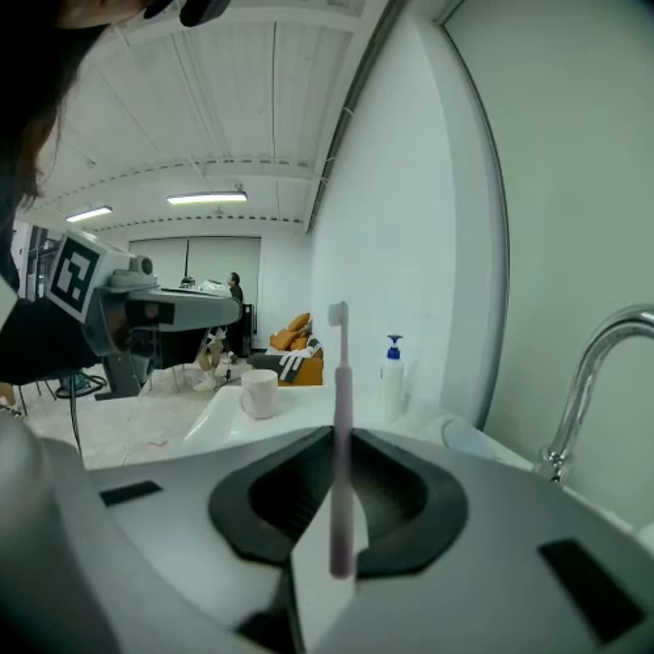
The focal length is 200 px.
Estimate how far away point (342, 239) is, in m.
1.383
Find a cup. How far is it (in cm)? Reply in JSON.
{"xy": [257, 392], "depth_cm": 39.4}
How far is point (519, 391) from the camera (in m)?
0.349
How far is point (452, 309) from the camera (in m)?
0.382
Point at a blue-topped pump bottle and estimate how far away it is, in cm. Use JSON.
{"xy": [391, 372], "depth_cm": 42.8}
